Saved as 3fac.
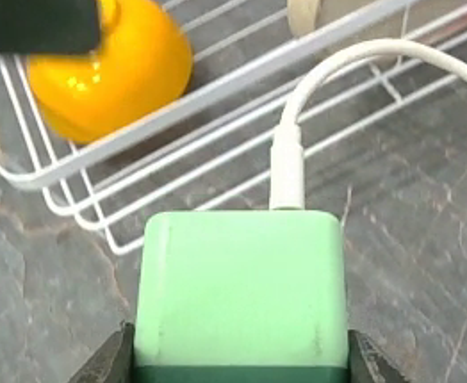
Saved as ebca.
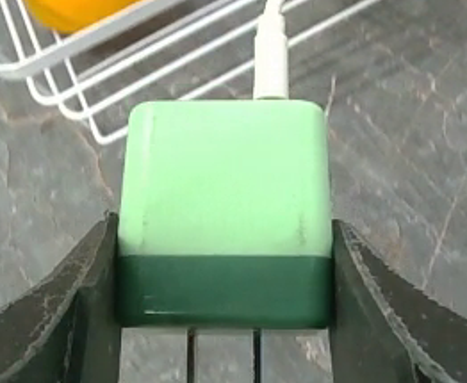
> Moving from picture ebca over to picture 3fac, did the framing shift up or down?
up
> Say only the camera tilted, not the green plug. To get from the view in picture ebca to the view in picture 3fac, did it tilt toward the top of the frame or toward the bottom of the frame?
toward the top of the frame
